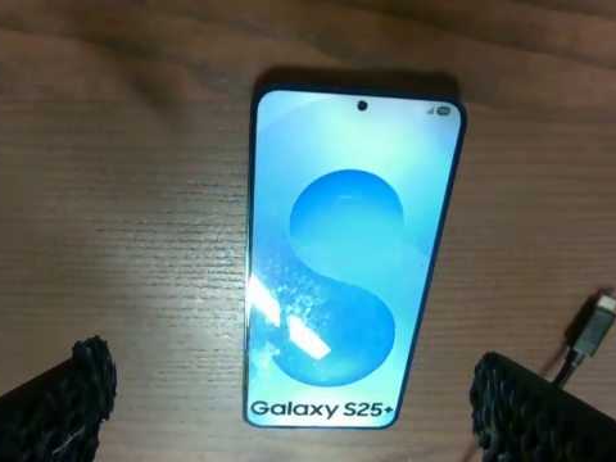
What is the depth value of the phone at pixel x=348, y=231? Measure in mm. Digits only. 160
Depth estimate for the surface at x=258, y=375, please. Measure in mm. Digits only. 187
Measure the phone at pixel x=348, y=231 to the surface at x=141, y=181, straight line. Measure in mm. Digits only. 80
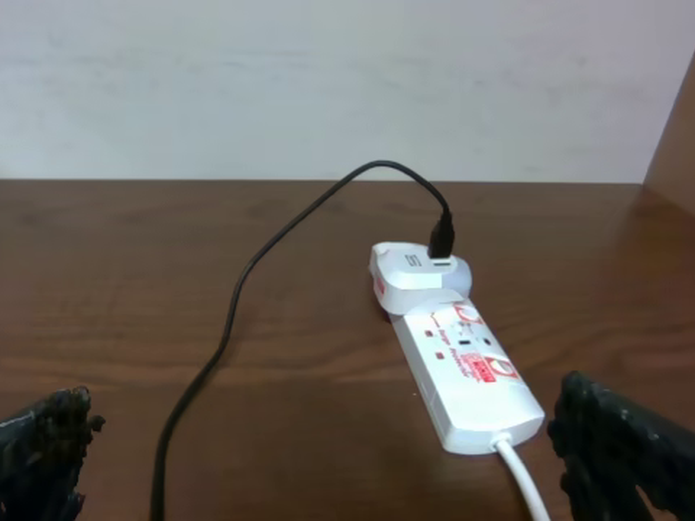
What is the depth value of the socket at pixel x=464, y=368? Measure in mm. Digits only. 313
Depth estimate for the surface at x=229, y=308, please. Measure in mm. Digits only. 358
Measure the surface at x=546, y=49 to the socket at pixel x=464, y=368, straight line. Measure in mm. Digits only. 450
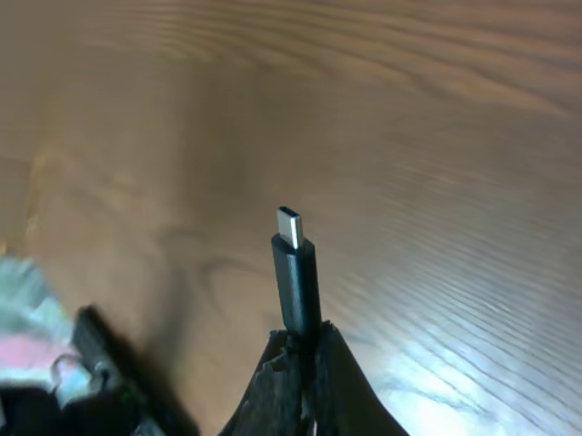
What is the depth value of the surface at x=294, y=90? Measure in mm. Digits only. 352
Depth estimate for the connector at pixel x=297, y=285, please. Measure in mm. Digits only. 86
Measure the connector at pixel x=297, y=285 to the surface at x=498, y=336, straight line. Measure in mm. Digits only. 197
